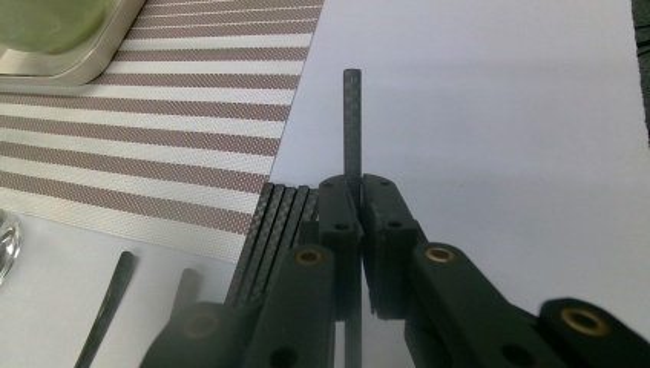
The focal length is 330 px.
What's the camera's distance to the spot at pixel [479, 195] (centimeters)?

14.8 cm

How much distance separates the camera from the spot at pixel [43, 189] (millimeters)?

221 mm

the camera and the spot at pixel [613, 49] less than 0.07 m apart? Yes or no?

No

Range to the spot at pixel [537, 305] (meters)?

0.126 m

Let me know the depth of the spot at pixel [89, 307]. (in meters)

0.176 m

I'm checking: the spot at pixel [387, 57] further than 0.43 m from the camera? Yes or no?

No

